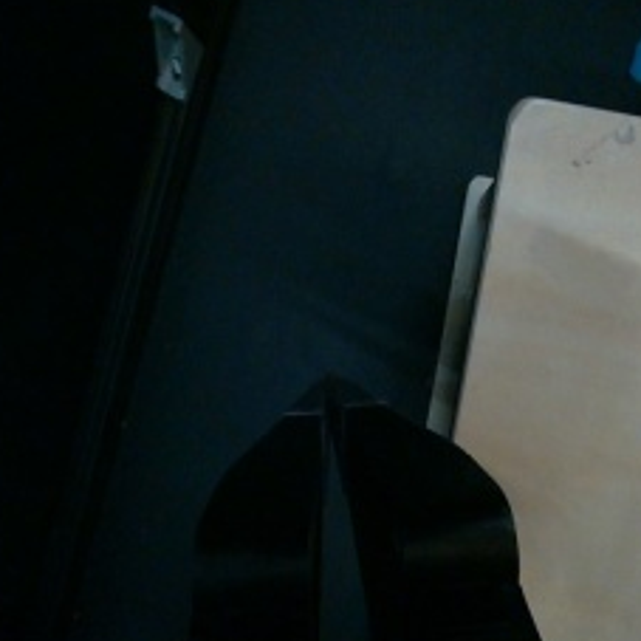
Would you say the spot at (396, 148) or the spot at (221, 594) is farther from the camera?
The spot at (396, 148)
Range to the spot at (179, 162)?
About 310 mm
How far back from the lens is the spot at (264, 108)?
About 299 mm
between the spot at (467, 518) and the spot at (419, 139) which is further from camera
The spot at (419, 139)
